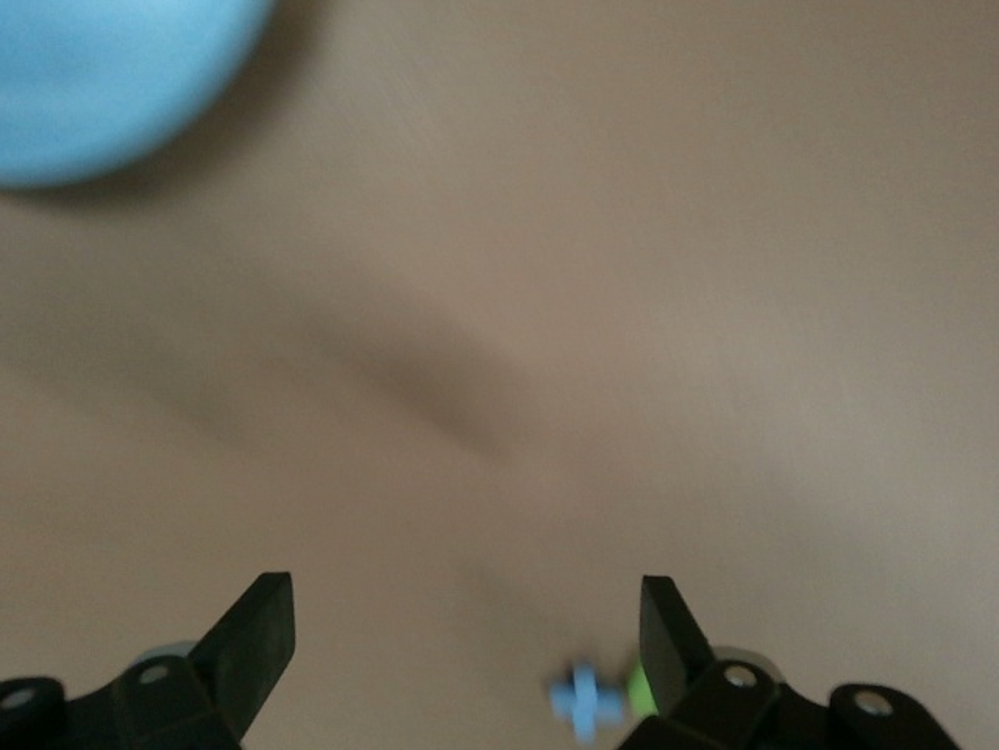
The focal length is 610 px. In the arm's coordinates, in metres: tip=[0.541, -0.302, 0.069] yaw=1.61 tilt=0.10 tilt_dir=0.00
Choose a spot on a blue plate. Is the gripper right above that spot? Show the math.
Blue plate: at (105, 78)
Going straight down, the gripper lands at: (479, 502)
Offset right in the image ≈ -0.119 m
Offset up in the image ≈ 0.156 m
Image right, in the arm's axes = (cos(yaw), sin(yaw)) = (cos(1.61), sin(1.61)) = (-0.039, 0.999)
Image up, in the arm's axes = (-sin(yaw), cos(yaw)) = (-0.999, -0.039)
Move = offset right × image right + offset up × image up = -0.119 × (-0.039, 0.999) + 0.156 × (-0.999, -0.039) = (-0.151, -0.125) m
Goal = tip + move = (0.541, -0.302) + (-0.151, -0.125) = (0.390, -0.427) m
Length of the move = √((-0.151)² + (-0.125)²) = 0.196 m
Lined up (within 0.02 m)? 0.196 ≥ 0.02, so no
